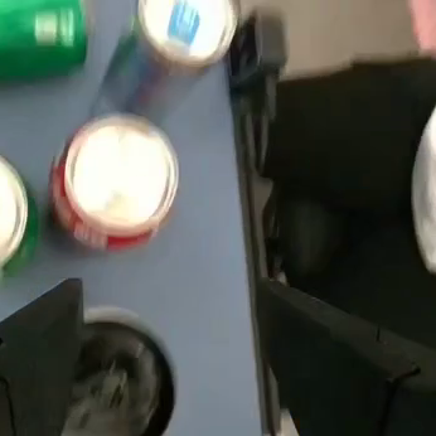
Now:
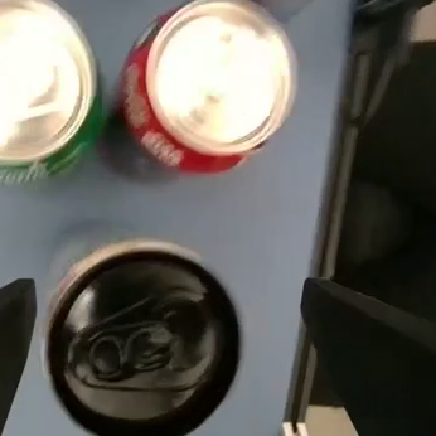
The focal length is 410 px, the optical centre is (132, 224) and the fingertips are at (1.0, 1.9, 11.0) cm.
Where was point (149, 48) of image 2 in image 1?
[64, 164]
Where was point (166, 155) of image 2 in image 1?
[95, 242]
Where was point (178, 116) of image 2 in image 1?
[96, 212]
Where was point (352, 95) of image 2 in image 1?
[246, 143]
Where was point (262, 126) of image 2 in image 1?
[163, 202]
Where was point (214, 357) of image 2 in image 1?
[158, 390]
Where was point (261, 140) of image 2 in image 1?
[166, 212]
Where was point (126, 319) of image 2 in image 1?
[85, 376]
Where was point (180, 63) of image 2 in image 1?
[91, 169]
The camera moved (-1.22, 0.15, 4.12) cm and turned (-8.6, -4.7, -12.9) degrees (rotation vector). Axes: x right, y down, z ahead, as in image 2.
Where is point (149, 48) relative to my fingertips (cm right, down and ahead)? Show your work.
Match in image 1: (64, 164)
Lens distortion: small
Corrected for the turn = (64, 164) rotated by (8.6, 4.7, 12.9) degrees = (119, 90)
Disparity in y = 90 − 48 = 42 px
Pixels from centre = 90 − 224 = -134 px
Depth = (focal length × move down − pixels from centre × move ahead) ÷ disparity = (410 × 0.15 − (-134) × 4.12) ÷ 42 = (61.5 − (-552.08)) ÷ 42 = 613.58 ÷ 42 = 14.6 cm
Right of the camera = (x − centre x) × depth ÷ focal length = (149 − 132) × 14.6 ÷ 410 = 0.6 cm
Down from the camera = (y − centre y) × depth ÷ focal length = (48 − 224) × 14.6 ÷ 410 = -6.3 cm
From the fingertips = (right, down, depth) − fingertips = (0.6, -6.3, 14.6) − (1.0, 1.9, 11.0) = (-0.4, -8.2, 3.6) cm
If I closed now, would that point be between the fingertips? no
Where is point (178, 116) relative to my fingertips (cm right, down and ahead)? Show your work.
Match in image 1: (96, 212)
Lens distortion: small
Corrected for the turn = (96, 212) rotated by (8.6, 4.7, 12.9) degrees = (140, 146)
Disparity in x = 140 − 178 = -38 px
Pixels from centre = 140 − 132 = 8 px
Depth = (focal length × move right − pixels from centre × move ahead) ÷ disparity = (410 × (-1.22) − 8 × 4.12) ÷ (-38) = (-500.2 − 32.96) ÷ (-38) = -533.16 ÷ (-38) = 14.0 cm
Right of the camera = (x − centre x) × depth ÷ focal length = (178 − 132) × 14.0 ÷ 410 = 1.6 cm
Down from the camera = (y − centre y) × depth ÷ focal length = (116 − 224) × 14.0 ÷ 410 = -3.7 cm
From the fingertips = (right, down, depth) − fingertips = (1.6, -3.7, 14.0) − (1.0, 1.9, 11.0) = (0.6, -5.6, 3.0) cm
If I closed now, would that point be between the fingertips? no
